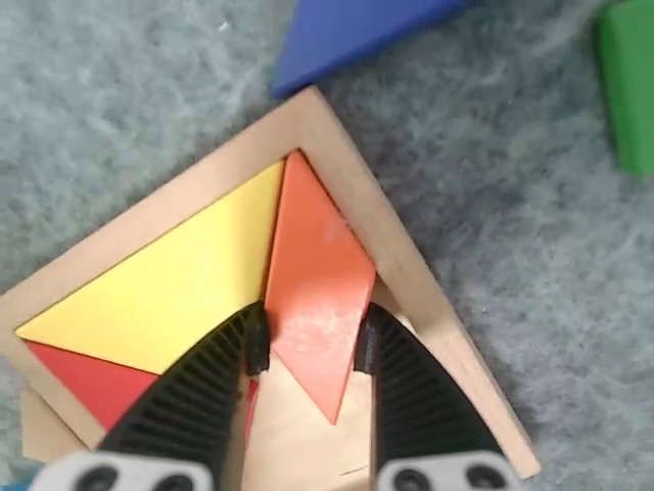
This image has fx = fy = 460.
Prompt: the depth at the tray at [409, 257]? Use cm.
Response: The camera is 11.9cm from the tray at [409, 257].

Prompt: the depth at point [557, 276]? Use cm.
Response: The camera is 12.4cm from point [557, 276].

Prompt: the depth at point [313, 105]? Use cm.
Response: The camera is 11.0cm from point [313, 105].

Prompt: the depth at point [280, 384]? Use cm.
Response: The camera is 14.7cm from point [280, 384].

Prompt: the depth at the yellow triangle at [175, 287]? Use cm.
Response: The camera is 13.4cm from the yellow triangle at [175, 287].

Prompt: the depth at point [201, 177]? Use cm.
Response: The camera is 12.0cm from point [201, 177].

